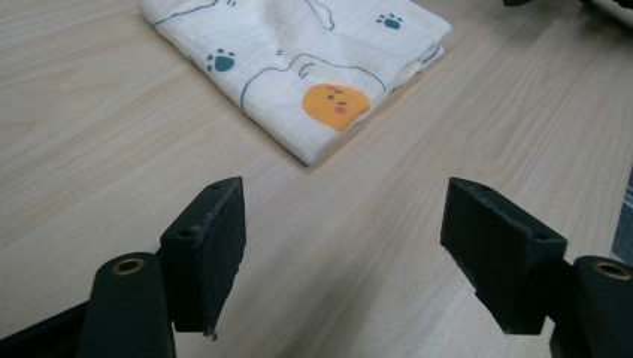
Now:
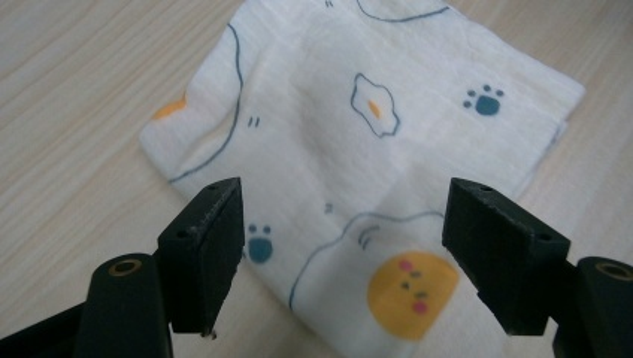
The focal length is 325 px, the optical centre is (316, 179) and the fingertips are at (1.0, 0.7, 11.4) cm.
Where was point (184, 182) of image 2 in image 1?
[172, 22]
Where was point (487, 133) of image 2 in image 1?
[392, 36]
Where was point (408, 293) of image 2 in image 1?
[332, 101]
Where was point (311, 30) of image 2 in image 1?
out of view
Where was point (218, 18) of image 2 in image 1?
out of view
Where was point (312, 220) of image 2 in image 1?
[266, 53]
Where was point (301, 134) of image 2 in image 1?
[265, 13]
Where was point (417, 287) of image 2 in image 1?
[339, 99]
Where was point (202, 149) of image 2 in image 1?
[190, 3]
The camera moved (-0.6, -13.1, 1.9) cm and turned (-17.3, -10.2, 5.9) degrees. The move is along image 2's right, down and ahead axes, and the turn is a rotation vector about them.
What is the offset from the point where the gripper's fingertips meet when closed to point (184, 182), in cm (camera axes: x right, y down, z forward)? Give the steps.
Same point in image 1: (172, 22)
Lens distortion: small
Corrected for the turn = (172, 22) rotated by (17.3, 10.2, -5.9) degrees = (192, -89)
Disparity in y = -89 - 182 = -271 px
Pixels from centre = -89 - 179 = -268 px
Depth = (focal length * move down - pixels from centre * move ahead) / disparity = (325 * (-13.1) - (-268) * 1.9) / (-271) = (-4257.5 - (-509.2)) / (-271) = -3748.3 / (-271) = 13.8 cm
Right of the camera = (x - centre x) * depth / focal length = (184 - 316) * 13.8 / 325 = -5.6 cm
Down from the camera = (y - centre y) * depth / focal length = (182 - 179) * 13.8 / 325 = 0.1 cm
From the fingertips = (right, down, depth) - fingertips = (-5.6, 0.1, 13.8) - (1.0, 0.7, 11.4) = (-6.6, -0.6, 2.4) cm
Between the fingers? no
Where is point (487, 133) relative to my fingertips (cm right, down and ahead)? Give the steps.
Same point in image 1: (392, 36)
Lens distortion: small
Corrected for the turn = (392, 36) rotated by (17.3, 10.2, -5.9) degrees = (456, -134)
Disparity in y = -134 - 133 = -267 px
Pixels from centre = -134 - 179 = -313 px
Depth = (focal length * move down - pixels from centre * move ahead) / disparity = (325 * (-13.1) - (-313) * 1.9) / (-267) = (-4257.5 - (-594.7)) / (-267) = -3662.8 / (-267) = 13.7 cm
Right of the camera = (x - centre x) * depth / focal length = (487 - 316) * 13.7 / 325 = 7.2 cm
Down from the camera = (y - centre y) * depth / focal length = (133 - 179) * 13.7 / 325 = -1.9 cm
From the fingertips = (right, down, depth) - fingertips = (7.2, -1.9, 13.7) - (1.0, 0.7, 11.4) = (6.2, -2.6, 2.3) cm
Between the fingers? no
